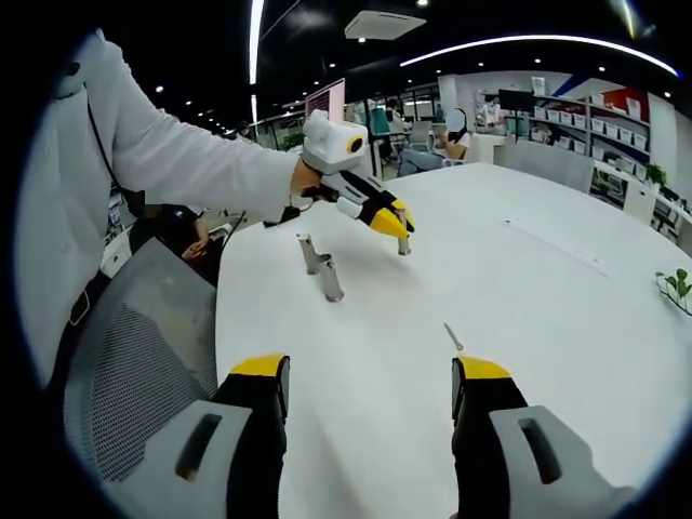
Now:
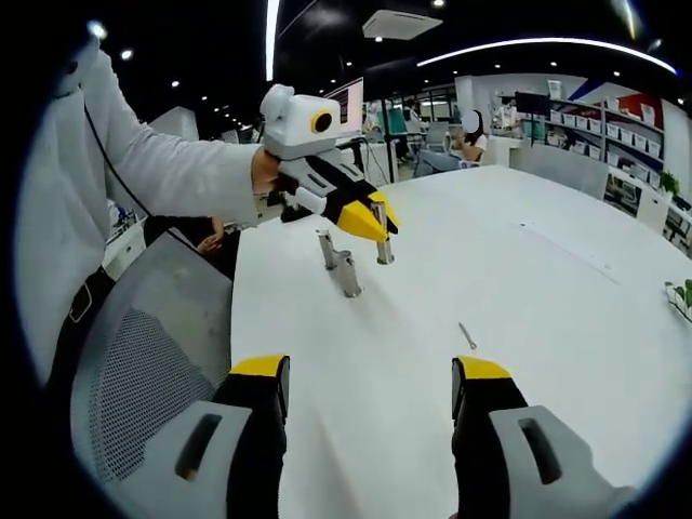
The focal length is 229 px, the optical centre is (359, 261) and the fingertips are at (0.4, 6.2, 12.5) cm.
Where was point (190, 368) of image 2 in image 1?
[183, 371]
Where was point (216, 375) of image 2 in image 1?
[205, 379]
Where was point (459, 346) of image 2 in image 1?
[447, 347]
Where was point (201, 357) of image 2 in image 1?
[191, 360]
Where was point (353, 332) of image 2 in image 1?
[342, 333]
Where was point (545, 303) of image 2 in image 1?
[536, 299]
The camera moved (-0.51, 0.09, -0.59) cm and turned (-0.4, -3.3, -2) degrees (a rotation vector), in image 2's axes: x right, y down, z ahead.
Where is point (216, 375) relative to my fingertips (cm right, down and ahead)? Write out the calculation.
Match in image 1: (205, 379)
Lens distortion: too large to triangulate
Depth by eye ≈ 23.0 cm
Right of the camera ≈ -18.9 cm
Down from the camera ≈ 15.1 cm
From the fingertips = (right, down, depth) − fingertips = (-18.9, 15.1, 23.0) − (0.4, 6.2, 12.5) = (-19.3, 8.9, 10.5) cm
Would closing now pinch that exact spot? no
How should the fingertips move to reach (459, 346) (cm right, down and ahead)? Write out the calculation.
Match in image 1: (447, 347)
Lens distortion: too large to triangulate
Depth by eye ≈ 21.7 cm
Right of the camera ≈ 10.6 cm
Down from the camera ≈ 9.1 cm
From the fingertips = (right, down, depth) − fingertips = (10.6, 9.1, 21.7) − (0.4, 6.2, 12.5) = (10.2, 2.9, 9.2) cm
Would closing now pinch that exact spot? no
